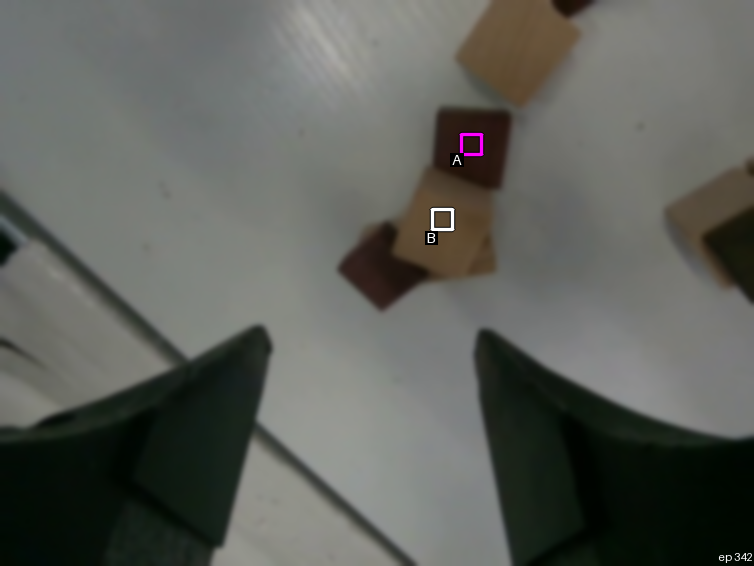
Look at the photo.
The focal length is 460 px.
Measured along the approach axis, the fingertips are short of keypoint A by 8.0 cm.
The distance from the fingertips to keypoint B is 5.4 cm.
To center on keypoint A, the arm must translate right.
